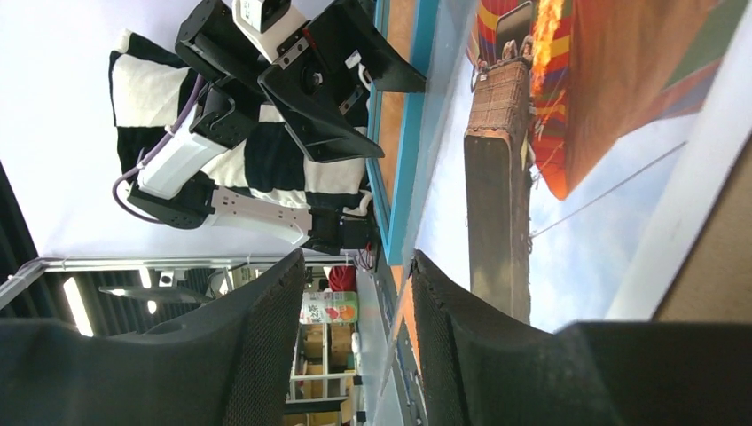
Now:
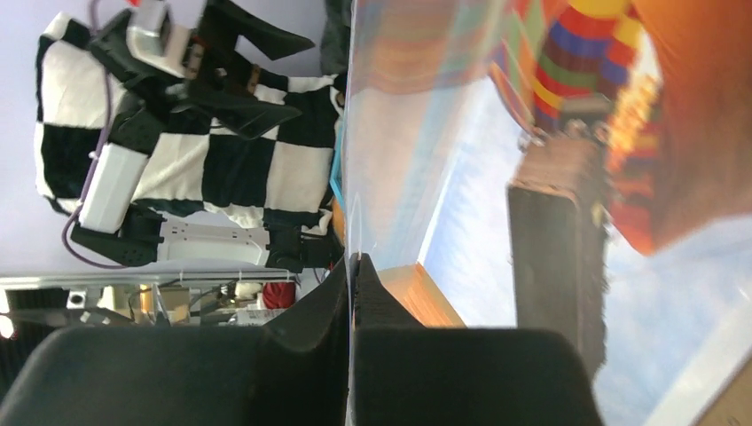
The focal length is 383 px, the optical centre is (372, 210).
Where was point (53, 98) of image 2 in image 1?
[122, 104]
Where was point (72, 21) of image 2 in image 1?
[132, 36]
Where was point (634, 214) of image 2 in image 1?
[551, 146]
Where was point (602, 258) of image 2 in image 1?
[527, 207]
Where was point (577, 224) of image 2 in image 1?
[510, 170]
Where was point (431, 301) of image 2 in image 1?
hidden
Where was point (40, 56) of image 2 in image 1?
[110, 68]
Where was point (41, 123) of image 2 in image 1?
[115, 126]
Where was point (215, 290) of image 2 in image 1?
hidden
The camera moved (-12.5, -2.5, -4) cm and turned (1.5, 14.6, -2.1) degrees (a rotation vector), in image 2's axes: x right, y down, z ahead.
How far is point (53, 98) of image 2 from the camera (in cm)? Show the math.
In image 1: (122, 104)
Lens distortion: small
Corrected for the turn = (122, 104) rotated by (-1.5, -14.6, 2.1) degrees = (-41, 77)
Disparity in x = -41 - 53 = -94 px
Pixels from centre = -41 - 372 = -413 px
Depth = (focal length * move right - pixels from centre * move ahead) / disparity = (383 * (-12.5) - (-413) * (-4)) / (-94) = (-4787.5 - 1652) / (-94) = -6439.5 / (-94) = 68.5 cm
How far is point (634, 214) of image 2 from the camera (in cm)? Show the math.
In image 1: (551, 146)
Lens distortion: small
Corrected for the turn = (551, 146) rotated by (-1.5, -14.6, 2.1) degrees = (444, 165)
Disparity in x = 444 - 634 = -190 px
Pixels from centre = 444 - 372 = 72 px
Depth = (focal length * move right - pixels from centre * move ahead) / disparity = (383 * (-12.5) - 72 * (-4)) / (-190) = (-4787.5 - (-288)) / (-190) = -4499.5 / (-190) = 23.7 cm
